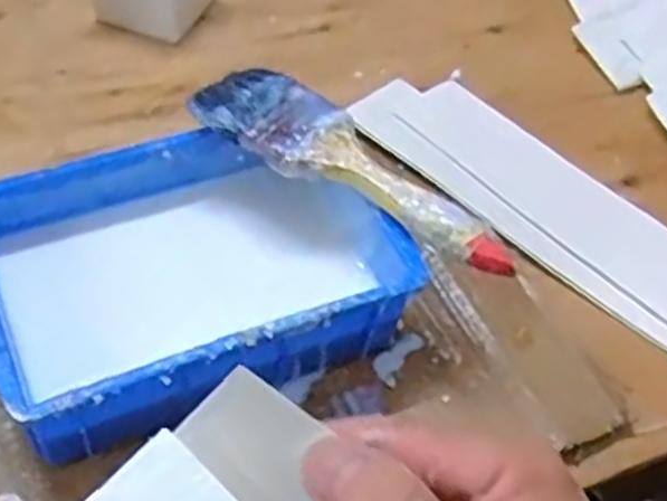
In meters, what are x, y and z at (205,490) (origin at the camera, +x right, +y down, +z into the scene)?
(-0.042, 0.079, 0.284)

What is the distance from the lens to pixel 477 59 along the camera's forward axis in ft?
2.048

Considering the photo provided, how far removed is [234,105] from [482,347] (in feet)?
0.597

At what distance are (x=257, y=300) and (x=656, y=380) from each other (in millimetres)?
215

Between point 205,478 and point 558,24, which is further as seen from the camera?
point 558,24

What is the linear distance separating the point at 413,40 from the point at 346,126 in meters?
0.215

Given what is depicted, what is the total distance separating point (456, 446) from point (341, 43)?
0.400 metres

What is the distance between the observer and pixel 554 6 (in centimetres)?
66.9

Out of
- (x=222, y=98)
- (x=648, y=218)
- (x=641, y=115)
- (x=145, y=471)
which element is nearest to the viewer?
(x=145, y=471)

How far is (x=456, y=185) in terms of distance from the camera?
0.530 meters

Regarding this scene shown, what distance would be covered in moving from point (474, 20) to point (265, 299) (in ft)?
1.035

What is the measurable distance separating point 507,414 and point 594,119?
0.802 feet

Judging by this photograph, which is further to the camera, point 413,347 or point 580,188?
point 580,188

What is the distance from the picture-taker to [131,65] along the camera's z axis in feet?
1.938

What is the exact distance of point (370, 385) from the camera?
44.1 cm

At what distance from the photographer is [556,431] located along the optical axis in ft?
1.423

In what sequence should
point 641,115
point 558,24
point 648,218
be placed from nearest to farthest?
point 648,218
point 641,115
point 558,24

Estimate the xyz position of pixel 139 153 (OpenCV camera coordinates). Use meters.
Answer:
(-0.100, -0.050, 0.443)

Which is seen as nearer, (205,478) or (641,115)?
(205,478)

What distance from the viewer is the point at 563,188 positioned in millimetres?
540

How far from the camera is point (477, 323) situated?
0.473 meters

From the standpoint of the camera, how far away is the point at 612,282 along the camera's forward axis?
50.0cm

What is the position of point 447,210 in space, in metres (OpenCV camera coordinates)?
(0.054, -0.019, 0.418)
